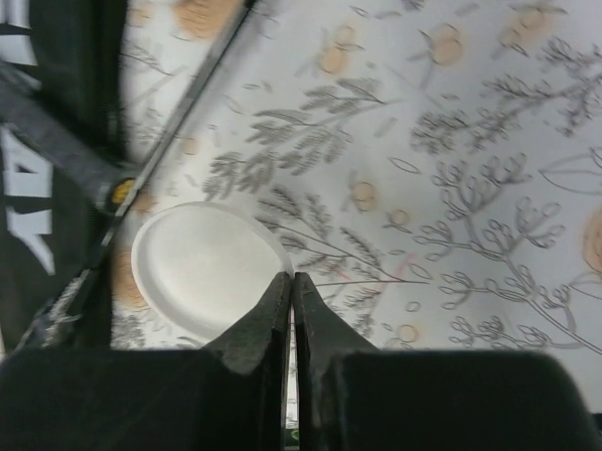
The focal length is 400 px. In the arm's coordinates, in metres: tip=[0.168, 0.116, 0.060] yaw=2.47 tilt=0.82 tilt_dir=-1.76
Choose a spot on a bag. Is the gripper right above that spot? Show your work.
Bag: at (56, 33)
Where the gripper would land: (335, 258)
Offset right in the image ≈ -0.168 m
Offset up in the image ≈ 0.123 m
Image right, in the arm's axes = (cos(yaw), sin(yaw)) = (cos(2.47), sin(2.47)) = (-0.783, 0.622)
Image up, in the arm's axes = (-sin(yaw), cos(yaw)) = (-0.622, -0.783)
Move = offset right × image right + offset up × image up = -0.168 × (-0.783, 0.622) + 0.123 × (-0.622, -0.783) = (0.055, -0.201) m
Target = tip + move = (0.168, 0.116) + (0.055, -0.201) = (0.223, -0.085) m
Distance to move = √(0.055² + (-0.201)²) = 0.208 m
Lined up (within 0.02 m)? 0.208 ≥ 0.02, so no
